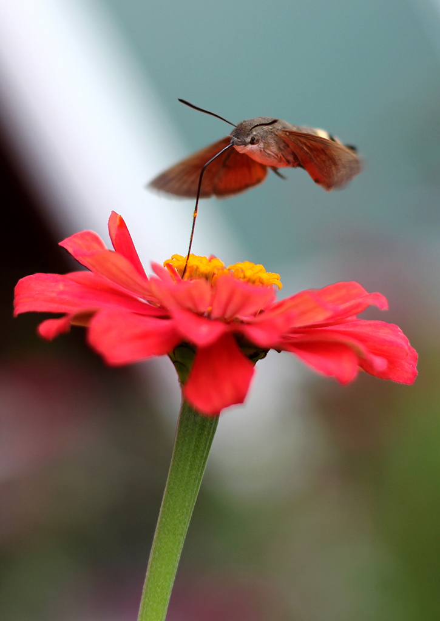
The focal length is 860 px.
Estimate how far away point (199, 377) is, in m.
0.13
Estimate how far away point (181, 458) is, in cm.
14.6
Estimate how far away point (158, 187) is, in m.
0.20
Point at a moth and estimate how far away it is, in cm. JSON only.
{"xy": [259, 157], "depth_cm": 17.6}
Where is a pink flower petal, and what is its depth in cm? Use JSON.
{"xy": [74, 295], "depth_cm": 14.6}
